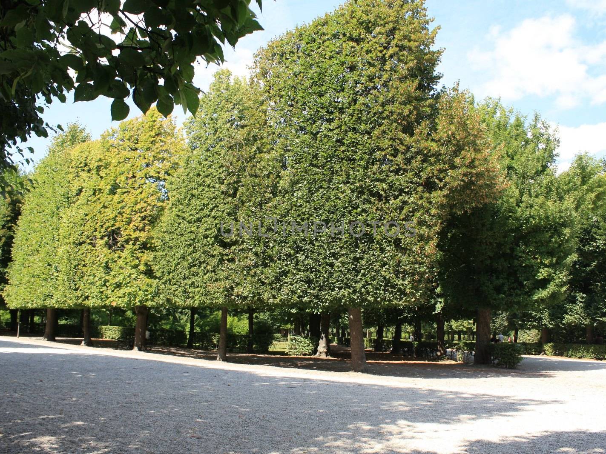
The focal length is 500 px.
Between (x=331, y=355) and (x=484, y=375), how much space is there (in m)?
11.1

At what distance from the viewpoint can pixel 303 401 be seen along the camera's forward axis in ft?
34.6

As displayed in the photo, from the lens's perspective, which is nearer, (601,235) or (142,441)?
(142,441)

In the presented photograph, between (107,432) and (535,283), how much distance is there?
1977 cm

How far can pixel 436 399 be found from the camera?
11434 millimetres

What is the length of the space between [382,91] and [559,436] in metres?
13.1

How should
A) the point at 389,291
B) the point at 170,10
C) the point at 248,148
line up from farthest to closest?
the point at 248,148
the point at 389,291
the point at 170,10

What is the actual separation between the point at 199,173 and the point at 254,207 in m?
4.00

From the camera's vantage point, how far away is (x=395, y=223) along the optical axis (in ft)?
55.0

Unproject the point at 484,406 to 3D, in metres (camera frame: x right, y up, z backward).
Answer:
(3.88, -3.82, -10.54)

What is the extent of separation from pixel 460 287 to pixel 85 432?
1867cm

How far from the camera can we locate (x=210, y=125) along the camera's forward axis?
22421mm

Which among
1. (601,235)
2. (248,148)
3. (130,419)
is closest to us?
(130,419)

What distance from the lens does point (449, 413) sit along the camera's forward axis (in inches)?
373

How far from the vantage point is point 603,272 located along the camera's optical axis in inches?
1290

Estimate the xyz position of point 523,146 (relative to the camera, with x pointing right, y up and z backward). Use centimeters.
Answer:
(1196, 439, -2679)

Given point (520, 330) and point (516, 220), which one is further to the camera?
point (520, 330)

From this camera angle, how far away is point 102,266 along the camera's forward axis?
85.4 feet

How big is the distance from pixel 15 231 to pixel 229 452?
34.3m

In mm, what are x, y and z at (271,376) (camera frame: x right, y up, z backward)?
(-990, -4715, -15784)

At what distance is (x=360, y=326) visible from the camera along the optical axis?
60.3ft

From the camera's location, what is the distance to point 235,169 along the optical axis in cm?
2099

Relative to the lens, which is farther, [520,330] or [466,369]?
[520,330]
